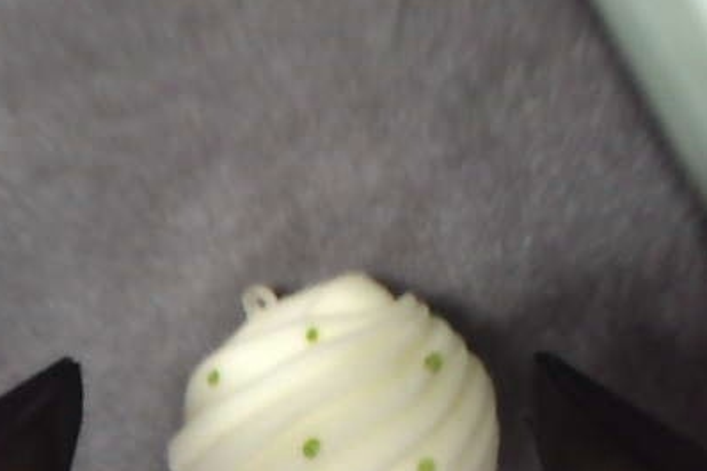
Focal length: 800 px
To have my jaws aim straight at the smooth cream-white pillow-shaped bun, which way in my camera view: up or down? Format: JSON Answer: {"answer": "down"}
